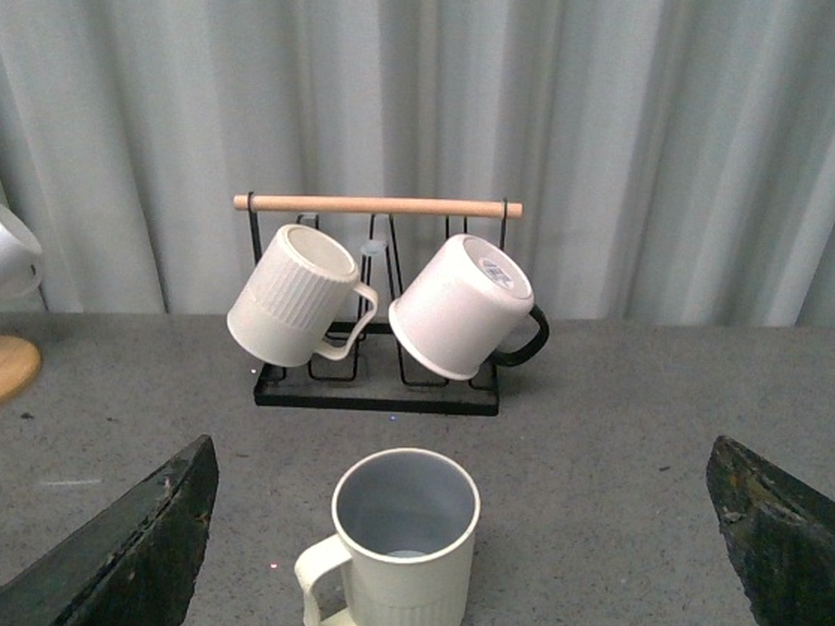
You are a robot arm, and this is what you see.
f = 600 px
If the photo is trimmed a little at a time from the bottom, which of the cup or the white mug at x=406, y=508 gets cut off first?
the white mug
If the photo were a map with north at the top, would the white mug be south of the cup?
yes
